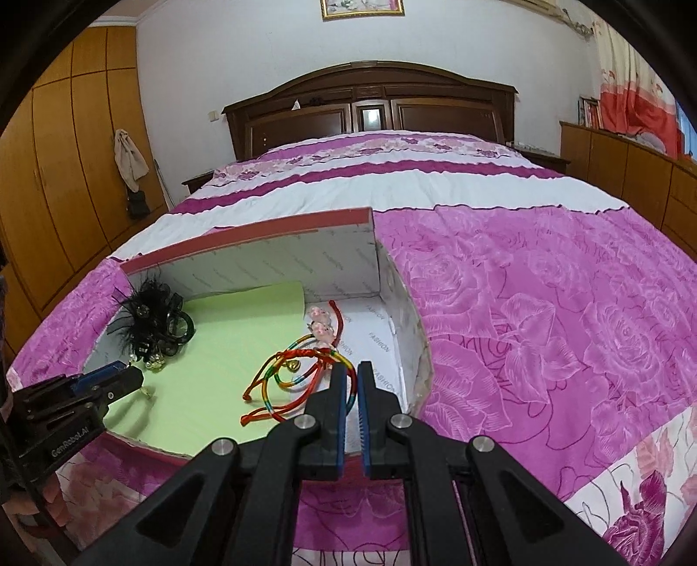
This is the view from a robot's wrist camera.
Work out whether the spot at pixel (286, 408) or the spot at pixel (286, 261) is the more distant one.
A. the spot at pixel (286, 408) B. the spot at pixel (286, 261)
B
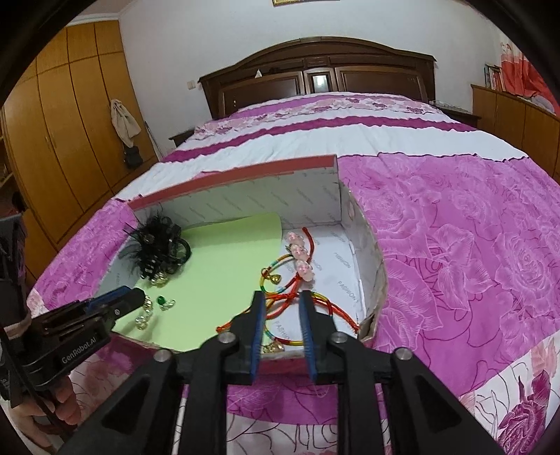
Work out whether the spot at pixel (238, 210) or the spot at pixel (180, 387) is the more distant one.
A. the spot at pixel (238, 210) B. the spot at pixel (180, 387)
A
